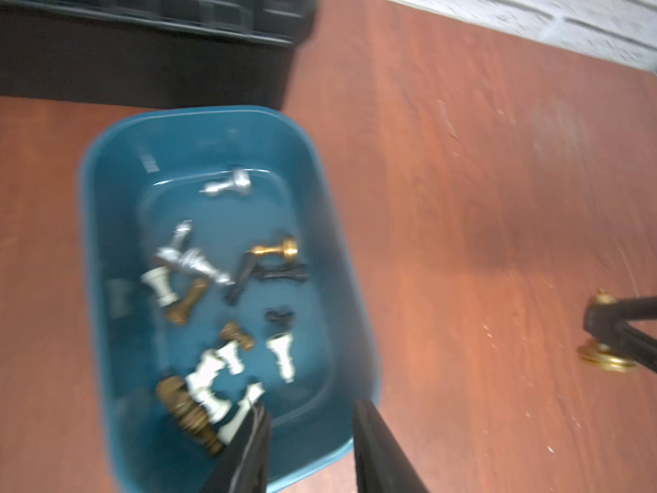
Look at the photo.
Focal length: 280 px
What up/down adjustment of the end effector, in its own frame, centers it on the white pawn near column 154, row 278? The up/down offset of the white pawn near column 154, row 278 from the tool axis, in the end effector's frame, is 0.029m down.
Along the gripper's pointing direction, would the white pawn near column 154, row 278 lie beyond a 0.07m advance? Yep.
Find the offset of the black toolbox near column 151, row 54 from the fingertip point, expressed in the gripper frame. That's 0.125m to the left, 0.119m up and 0.189m forward.
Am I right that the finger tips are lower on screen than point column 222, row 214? Yep.
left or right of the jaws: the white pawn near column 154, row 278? Looks like left.
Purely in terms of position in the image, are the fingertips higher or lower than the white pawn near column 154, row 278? In the image, the fingertips appear lower than the white pawn near column 154, row 278.
